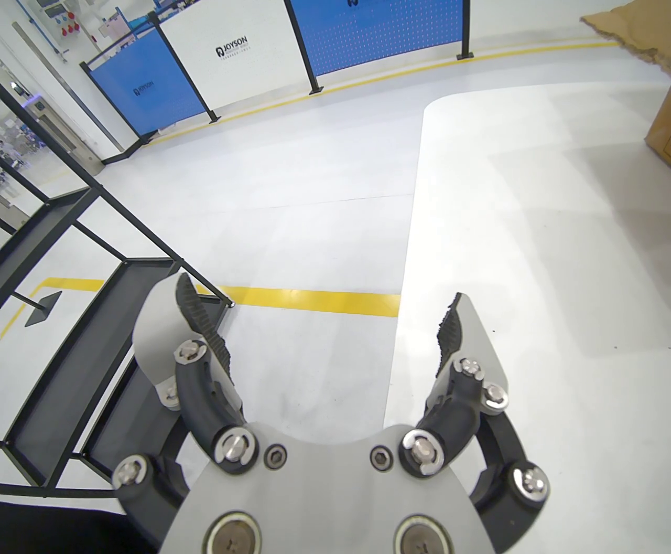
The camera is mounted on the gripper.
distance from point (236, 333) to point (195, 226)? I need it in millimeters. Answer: 989mm
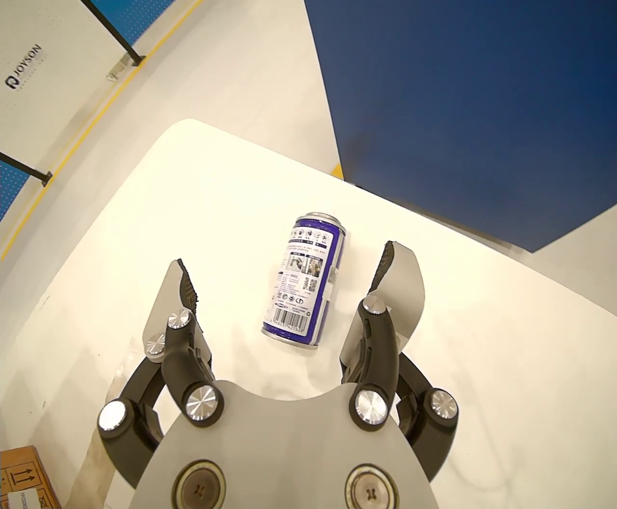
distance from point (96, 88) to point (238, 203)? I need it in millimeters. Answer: 2719mm
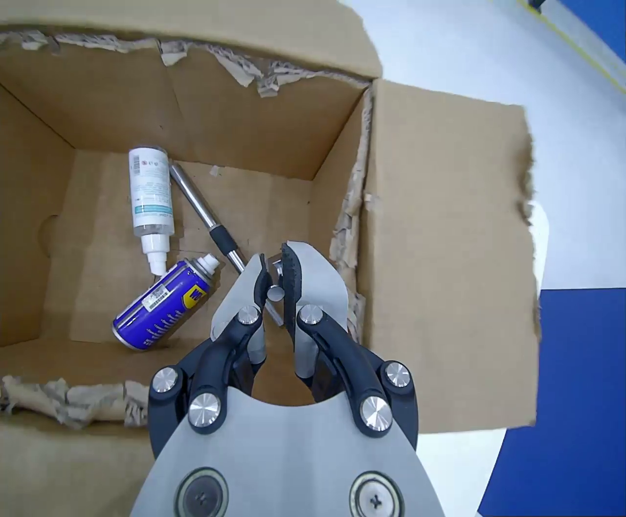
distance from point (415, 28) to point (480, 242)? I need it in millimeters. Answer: 1778mm
